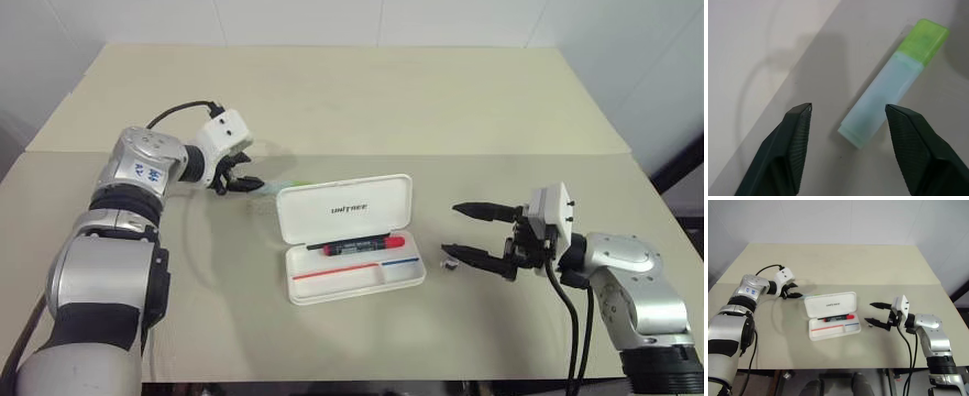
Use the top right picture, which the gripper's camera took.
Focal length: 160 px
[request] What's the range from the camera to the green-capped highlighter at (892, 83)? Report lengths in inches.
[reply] 4.6 inches
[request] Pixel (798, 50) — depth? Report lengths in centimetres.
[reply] 16.4 centimetres
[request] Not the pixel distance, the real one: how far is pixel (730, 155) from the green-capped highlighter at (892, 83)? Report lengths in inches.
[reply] 6.7 inches
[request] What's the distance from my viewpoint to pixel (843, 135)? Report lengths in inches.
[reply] 4.7 inches
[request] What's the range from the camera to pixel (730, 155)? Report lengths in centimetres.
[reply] 16.2 centimetres
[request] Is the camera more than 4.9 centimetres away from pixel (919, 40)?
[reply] yep
